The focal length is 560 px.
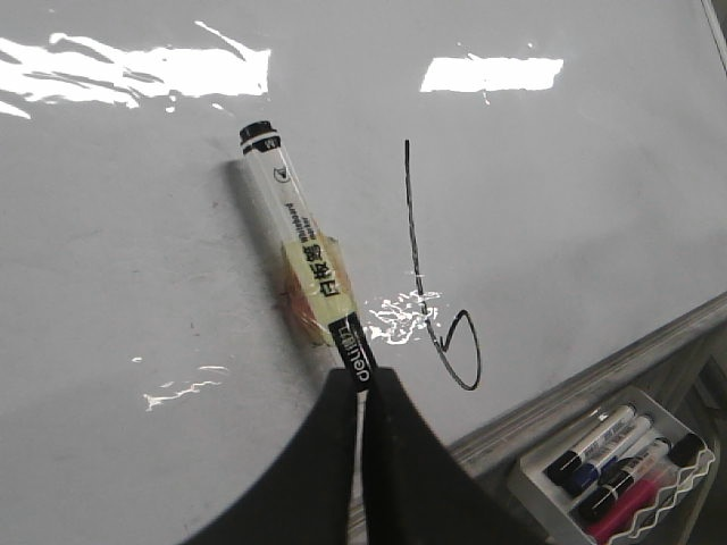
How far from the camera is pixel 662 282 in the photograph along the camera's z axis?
386 mm

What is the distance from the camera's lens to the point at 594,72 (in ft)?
1.27

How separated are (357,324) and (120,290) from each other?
0.08 metres

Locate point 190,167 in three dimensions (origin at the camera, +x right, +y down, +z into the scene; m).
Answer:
(-0.062, -0.030, 0.202)

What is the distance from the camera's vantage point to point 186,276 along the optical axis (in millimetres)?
194

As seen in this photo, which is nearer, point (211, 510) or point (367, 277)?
point (211, 510)

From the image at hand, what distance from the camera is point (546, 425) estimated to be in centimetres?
28.9

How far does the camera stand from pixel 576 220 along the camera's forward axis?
0.34m

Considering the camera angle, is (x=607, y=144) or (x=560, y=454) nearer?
(x=607, y=144)

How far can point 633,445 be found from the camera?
0.53 meters

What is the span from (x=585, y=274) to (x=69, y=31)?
0.28 m

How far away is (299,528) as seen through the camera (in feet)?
0.21

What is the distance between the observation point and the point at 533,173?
32.1 cm

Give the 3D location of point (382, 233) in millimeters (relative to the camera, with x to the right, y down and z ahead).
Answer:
(8, -7, 247)

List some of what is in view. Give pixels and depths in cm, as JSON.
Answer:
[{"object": "marker", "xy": [301, 233], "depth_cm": 20.3}, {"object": "white tray", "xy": [619, 460], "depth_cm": 50.5}]

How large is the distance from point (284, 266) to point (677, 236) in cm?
32.7

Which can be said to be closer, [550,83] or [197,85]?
[197,85]

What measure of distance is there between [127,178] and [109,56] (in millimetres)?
43
